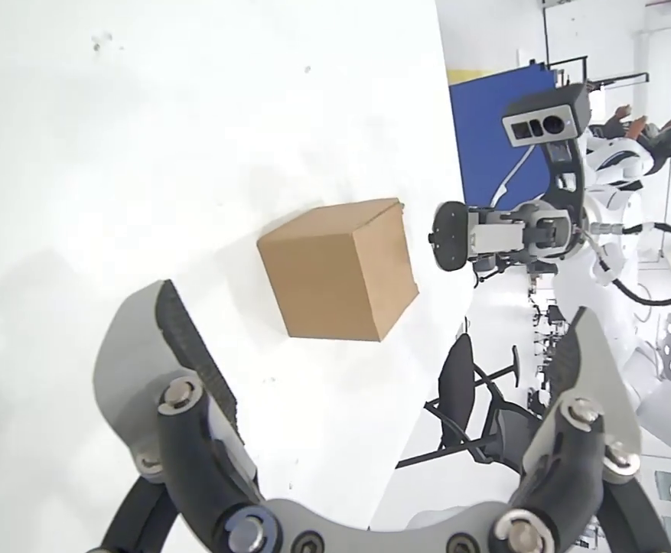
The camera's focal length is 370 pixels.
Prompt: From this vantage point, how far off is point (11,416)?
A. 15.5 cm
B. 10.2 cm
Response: A

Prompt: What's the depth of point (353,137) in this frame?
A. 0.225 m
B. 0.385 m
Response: B

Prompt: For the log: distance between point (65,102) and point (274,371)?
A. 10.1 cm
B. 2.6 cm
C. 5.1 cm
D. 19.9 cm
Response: D

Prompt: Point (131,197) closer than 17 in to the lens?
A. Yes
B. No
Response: A

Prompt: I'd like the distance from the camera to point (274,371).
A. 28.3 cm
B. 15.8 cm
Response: A

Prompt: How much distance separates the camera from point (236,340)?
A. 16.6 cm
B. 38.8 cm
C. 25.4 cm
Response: C

